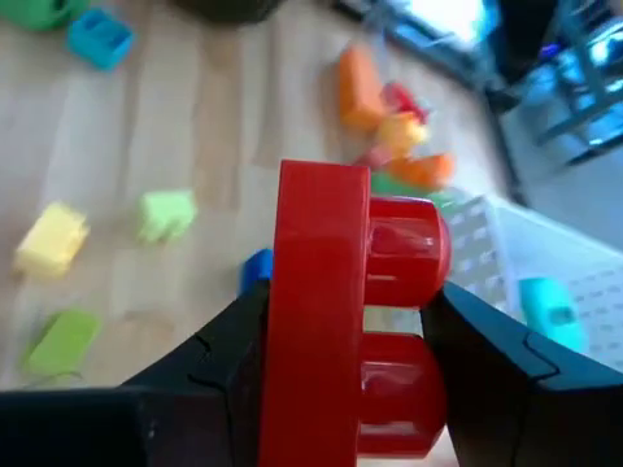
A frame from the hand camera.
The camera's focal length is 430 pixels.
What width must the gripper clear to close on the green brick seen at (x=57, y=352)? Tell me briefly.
Roughly 21 mm.
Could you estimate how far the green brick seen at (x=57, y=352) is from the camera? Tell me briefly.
205 mm.
